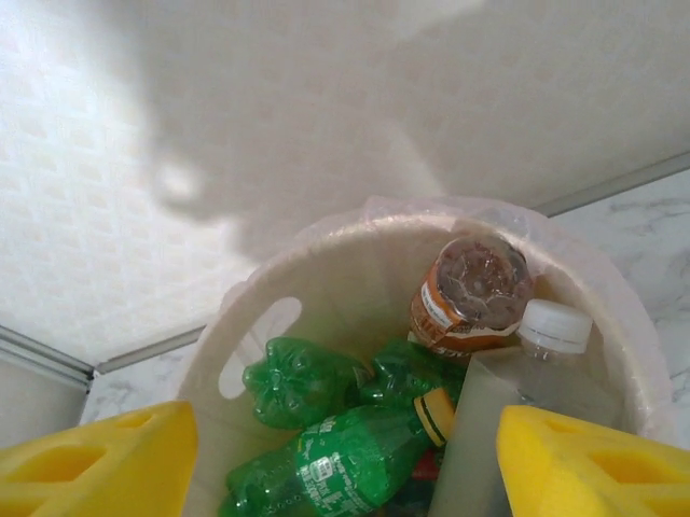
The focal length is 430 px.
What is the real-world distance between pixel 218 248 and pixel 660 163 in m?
0.612

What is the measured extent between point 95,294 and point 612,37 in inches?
30.80

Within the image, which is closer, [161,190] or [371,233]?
[371,233]

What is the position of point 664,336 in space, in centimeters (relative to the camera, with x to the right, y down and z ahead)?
(32.8, 7.7, 43.1)

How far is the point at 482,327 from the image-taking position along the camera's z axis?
0.222m

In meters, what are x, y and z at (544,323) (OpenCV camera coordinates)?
(0.098, 0.030, 0.206)

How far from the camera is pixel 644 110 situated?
0.493 m

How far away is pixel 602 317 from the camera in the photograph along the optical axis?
0.632 feet

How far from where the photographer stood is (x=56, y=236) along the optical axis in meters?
0.581

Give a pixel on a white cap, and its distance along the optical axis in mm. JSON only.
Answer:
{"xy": [553, 324], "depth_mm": 205}

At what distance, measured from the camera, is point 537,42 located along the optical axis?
0.424 m

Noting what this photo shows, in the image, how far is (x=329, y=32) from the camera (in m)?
0.401

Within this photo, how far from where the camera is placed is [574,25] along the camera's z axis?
414 mm

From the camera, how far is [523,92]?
46.5 cm

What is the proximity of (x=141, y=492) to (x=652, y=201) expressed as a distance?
0.617 meters

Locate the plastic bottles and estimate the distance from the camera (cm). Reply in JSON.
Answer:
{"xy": [334, 458], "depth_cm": 24.0}

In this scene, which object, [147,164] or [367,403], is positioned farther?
[147,164]

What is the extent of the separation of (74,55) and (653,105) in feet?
2.043

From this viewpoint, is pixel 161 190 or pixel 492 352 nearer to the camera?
pixel 492 352
